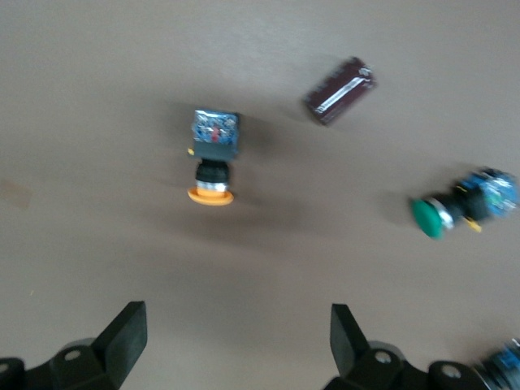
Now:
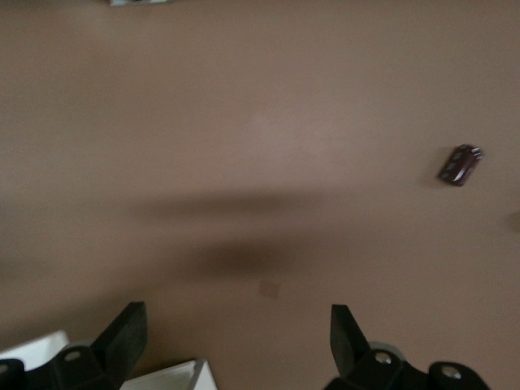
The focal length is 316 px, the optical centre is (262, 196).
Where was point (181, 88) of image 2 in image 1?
out of view
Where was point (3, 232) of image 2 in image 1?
out of view
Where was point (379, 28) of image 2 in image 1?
out of view
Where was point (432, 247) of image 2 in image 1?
[264, 204]
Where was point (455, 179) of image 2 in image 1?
[318, 109]
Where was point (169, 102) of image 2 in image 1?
out of view
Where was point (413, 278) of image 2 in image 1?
[226, 237]
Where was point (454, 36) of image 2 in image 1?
out of view
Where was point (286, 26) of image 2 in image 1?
out of view
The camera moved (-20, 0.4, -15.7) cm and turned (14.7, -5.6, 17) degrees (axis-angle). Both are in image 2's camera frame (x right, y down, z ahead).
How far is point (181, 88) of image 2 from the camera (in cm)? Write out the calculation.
Same point in image 1: out of view, so can't triangulate
Estimated depth ≈ 43.9 cm
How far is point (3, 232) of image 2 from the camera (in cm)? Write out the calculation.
Same point in image 1: out of view, so can't triangulate
Estimated depth ≈ 47.1 cm
